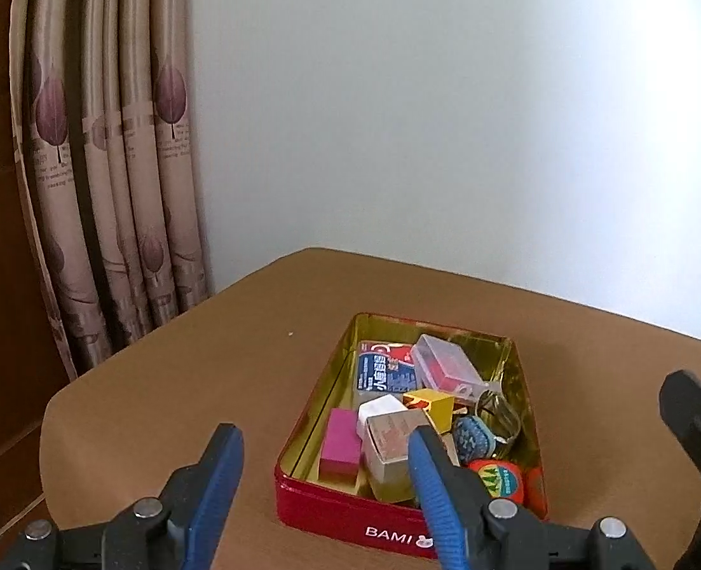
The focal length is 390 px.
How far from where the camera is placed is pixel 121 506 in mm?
250

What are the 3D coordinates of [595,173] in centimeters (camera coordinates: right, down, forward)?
(41.2, -19.7, 54.2)

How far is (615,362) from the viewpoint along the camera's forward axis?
0.44 metres

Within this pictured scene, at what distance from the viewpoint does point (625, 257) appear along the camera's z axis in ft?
1.84

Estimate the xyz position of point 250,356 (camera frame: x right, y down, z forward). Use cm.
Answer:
(-11.4, 8.1, 42.8)

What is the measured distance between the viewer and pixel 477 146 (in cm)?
61.7

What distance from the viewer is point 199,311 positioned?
523 millimetres

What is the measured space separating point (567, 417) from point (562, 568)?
341 millimetres

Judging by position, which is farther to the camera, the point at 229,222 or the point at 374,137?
the point at 229,222

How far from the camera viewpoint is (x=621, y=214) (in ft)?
1.77

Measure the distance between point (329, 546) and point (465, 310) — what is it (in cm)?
41.4

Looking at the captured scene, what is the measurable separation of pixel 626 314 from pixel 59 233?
1093 millimetres

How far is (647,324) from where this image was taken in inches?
21.71

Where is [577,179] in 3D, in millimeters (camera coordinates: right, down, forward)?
(383, -187, 560)

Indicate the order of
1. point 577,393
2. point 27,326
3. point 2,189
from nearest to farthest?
point 577,393
point 2,189
point 27,326

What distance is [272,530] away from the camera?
0.23 metres

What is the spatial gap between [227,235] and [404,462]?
80.3 cm

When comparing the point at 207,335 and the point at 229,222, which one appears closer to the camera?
the point at 207,335

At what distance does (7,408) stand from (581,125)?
1293 millimetres

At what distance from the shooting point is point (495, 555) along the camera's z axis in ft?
0.21

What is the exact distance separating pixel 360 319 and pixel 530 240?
1.286 ft

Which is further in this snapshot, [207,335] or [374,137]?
[374,137]

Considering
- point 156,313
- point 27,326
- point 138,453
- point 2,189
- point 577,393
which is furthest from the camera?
point 156,313
